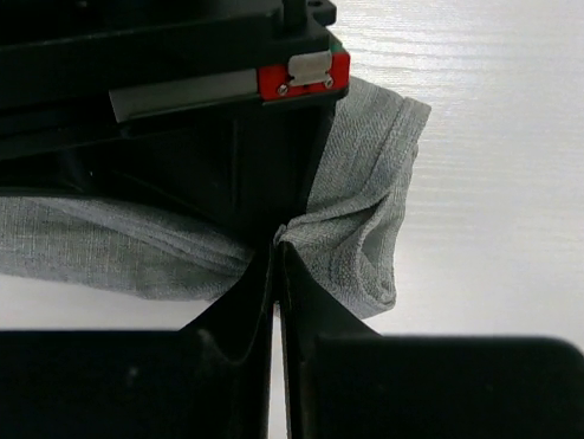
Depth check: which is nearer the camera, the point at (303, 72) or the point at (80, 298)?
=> The point at (303, 72)
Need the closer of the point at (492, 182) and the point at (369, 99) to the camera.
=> The point at (369, 99)
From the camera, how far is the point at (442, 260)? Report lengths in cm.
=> 19.3 cm
